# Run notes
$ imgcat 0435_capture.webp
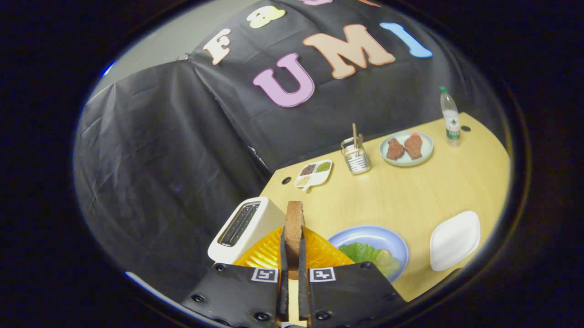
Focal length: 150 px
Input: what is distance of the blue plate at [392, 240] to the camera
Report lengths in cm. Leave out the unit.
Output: 23.0
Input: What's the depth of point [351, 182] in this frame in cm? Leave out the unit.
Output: 49.3
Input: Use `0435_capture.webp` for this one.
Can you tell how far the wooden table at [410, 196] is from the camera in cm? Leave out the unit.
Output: 30.8
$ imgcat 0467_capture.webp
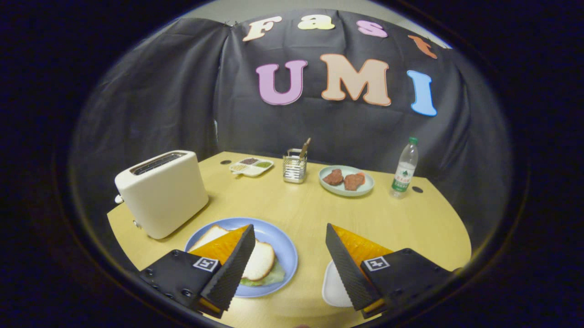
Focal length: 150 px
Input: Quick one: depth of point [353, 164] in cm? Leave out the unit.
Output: 80.8
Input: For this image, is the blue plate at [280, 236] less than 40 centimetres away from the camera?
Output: yes
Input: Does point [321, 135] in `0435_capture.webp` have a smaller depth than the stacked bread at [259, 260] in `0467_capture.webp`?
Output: no
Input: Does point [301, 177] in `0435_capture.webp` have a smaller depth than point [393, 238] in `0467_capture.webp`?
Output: no
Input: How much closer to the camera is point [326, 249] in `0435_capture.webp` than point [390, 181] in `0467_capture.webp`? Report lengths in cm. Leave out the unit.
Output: 45.3
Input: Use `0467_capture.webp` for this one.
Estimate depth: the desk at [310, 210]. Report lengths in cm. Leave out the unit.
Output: 40.0
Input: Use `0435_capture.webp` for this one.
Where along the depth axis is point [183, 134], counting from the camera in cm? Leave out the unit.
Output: 64.6
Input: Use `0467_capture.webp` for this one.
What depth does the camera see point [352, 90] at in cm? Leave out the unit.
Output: 63.8
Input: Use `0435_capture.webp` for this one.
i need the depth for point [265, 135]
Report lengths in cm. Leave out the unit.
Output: 94.4
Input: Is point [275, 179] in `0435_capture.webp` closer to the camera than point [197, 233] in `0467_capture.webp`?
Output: no
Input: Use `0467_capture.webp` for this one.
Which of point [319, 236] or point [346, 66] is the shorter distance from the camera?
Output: point [319, 236]
